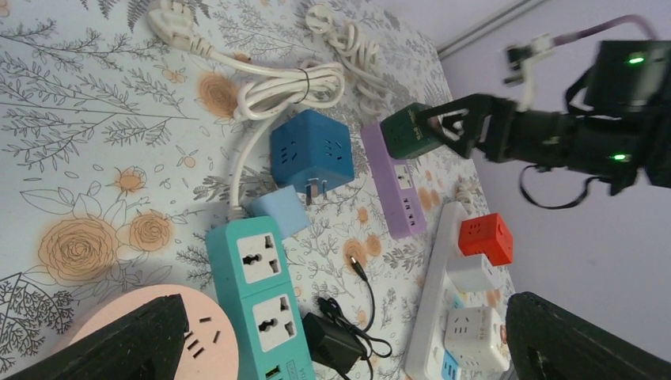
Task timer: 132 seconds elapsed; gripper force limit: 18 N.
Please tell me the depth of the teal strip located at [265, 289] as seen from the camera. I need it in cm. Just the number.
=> 25.9
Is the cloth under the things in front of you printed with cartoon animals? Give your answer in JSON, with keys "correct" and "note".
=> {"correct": false, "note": "The cloth is printed with flowers and leafy sprigs, not cartoon animals."}
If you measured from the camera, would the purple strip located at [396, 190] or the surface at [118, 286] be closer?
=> surface at [118, 286]
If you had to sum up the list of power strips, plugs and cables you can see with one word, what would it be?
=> Electronics
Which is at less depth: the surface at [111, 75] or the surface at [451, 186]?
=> surface at [111, 75]
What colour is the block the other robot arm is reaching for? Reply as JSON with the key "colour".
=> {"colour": "dark green"}
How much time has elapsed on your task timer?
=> 132 seconds
